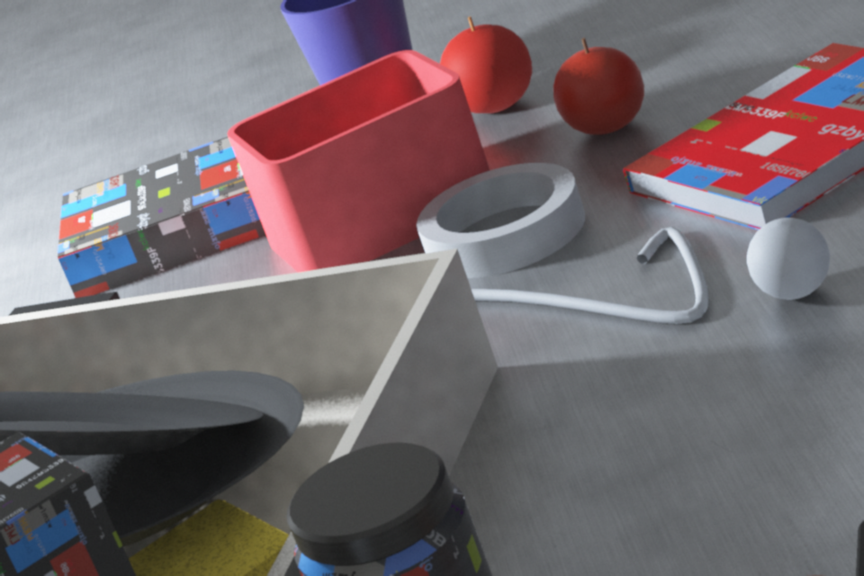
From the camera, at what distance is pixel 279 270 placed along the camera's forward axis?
1275mm

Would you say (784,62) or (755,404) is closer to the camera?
(755,404)

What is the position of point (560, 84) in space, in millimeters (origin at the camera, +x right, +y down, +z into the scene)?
(84, -133, 1288)

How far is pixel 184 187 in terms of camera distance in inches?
53.60

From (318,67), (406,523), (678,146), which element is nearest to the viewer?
(406,523)

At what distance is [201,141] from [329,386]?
0.488 metres

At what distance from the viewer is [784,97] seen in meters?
1.224

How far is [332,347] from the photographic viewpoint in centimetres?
108.4

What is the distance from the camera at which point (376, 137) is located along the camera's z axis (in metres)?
1.220

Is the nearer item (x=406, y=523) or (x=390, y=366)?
(x=406, y=523)

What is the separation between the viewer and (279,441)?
0.964 metres

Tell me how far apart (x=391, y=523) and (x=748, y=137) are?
49.9 centimetres

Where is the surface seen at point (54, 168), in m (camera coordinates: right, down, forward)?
(-0.305, -0.096, 1.591)

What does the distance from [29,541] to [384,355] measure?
17.07 inches

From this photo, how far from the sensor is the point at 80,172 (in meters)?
1.563

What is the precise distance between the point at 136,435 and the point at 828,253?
1.212 ft

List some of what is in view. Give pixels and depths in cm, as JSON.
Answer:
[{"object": "book", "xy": [766, 146], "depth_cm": 117.0}]

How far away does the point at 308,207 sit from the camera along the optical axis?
1.217m
